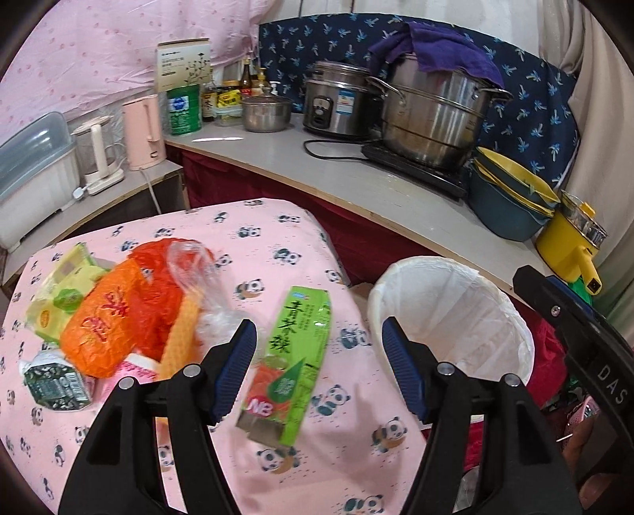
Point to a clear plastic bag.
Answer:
[198, 269]

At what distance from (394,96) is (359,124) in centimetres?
24.0

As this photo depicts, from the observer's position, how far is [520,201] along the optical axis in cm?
33.4

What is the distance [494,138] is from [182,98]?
3.619 ft

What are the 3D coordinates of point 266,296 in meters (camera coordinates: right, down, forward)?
(-0.063, 0.048, 0.287)

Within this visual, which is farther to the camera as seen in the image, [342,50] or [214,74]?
[214,74]

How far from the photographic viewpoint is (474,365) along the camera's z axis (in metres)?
0.324

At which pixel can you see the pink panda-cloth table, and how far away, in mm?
[258,222], 388 mm

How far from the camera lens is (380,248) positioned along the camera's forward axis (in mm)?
495

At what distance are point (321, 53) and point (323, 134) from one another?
1.541 feet

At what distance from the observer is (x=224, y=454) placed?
149 millimetres

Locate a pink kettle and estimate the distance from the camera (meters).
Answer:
[145,131], 0.542 meters

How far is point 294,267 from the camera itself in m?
0.322

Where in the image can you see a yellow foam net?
(178,341)

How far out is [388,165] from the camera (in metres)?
0.560

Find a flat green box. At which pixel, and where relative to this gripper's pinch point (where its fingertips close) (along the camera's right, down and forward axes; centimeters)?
[295,357], offset (-2.0, 5.8, 8.3)

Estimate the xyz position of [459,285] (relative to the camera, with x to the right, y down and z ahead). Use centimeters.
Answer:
(23.4, 4.7, 35.2)

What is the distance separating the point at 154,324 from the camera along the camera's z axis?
0.191 m

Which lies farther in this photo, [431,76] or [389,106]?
[389,106]

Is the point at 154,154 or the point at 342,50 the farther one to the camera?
the point at 342,50

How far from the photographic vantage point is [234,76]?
0.931 m

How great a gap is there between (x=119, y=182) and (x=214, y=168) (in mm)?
323

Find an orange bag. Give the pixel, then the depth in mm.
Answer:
[115, 317], 185 mm
